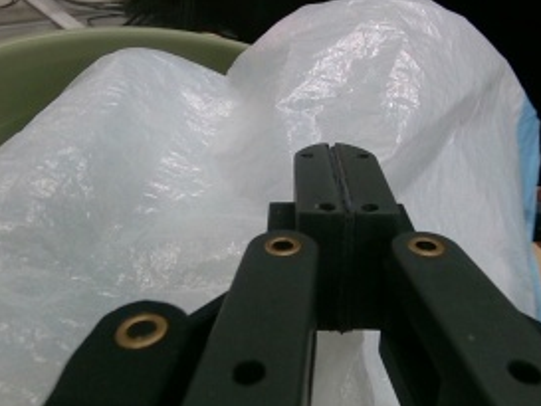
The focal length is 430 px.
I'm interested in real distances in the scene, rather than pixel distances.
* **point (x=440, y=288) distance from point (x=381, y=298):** 2.5 cm
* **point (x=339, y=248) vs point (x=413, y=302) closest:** point (x=413, y=302)
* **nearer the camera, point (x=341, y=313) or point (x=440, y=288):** point (x=440, y=288)
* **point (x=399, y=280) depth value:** 7.2 cm
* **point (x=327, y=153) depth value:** 12.3 cm
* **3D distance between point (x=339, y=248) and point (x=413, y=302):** 2.3 cm
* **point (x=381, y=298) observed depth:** 8.8 cm
